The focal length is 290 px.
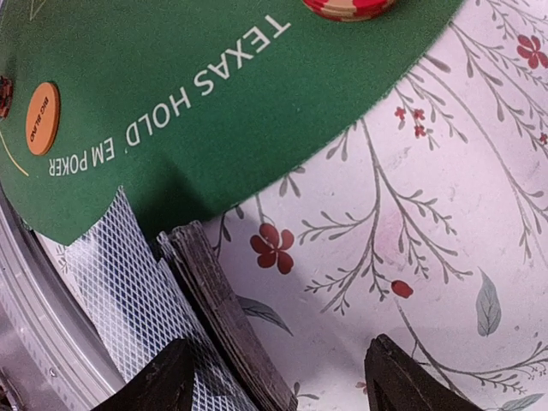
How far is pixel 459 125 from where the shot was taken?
0.262ft

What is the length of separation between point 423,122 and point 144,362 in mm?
135

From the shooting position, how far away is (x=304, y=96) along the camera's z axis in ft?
0.306

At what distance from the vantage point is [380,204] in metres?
0.091

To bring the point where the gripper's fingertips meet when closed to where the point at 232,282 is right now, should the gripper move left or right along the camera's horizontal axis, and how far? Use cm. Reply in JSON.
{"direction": "left", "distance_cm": 1.8}

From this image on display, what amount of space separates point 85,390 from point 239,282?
0.654 ft

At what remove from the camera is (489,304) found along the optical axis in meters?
0.081

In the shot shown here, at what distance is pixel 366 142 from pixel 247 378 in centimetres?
8.7

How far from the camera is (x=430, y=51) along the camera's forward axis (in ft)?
0.261

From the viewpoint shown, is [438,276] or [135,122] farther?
[135,122]

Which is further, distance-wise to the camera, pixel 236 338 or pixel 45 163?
pixel 45 163

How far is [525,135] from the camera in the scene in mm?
72

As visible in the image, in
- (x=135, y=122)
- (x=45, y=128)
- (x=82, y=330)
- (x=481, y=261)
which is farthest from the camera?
(x=82, y=330)

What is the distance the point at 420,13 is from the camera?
0.251 ft

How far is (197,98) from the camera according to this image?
10.6 centimetres

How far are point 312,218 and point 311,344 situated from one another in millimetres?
50

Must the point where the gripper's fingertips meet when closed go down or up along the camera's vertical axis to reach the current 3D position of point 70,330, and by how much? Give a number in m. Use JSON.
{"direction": "down", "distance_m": 0.044}

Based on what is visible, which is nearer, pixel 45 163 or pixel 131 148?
pixel 131 148

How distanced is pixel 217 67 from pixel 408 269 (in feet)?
0.331

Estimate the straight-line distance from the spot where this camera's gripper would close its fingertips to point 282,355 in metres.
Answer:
0.018

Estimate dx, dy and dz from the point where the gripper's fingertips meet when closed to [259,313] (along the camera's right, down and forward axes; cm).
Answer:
(-0.8, -0.9, 1.6)

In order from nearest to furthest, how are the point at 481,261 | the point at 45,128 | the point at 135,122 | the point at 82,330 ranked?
the point at 481,261, the point at 135,122, the point at 45,128, the point at 82,330

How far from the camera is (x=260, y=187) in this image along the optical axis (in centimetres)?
10.2

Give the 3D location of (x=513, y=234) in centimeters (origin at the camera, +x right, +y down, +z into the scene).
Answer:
(8.1, 1.0, 7.6)

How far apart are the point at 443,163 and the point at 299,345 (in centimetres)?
8.5

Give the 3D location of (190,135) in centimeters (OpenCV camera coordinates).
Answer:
(-3.3, -2.7, 10.9)

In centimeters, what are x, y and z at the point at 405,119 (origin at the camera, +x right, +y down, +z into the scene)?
(4.2, -2.7, 8.6)
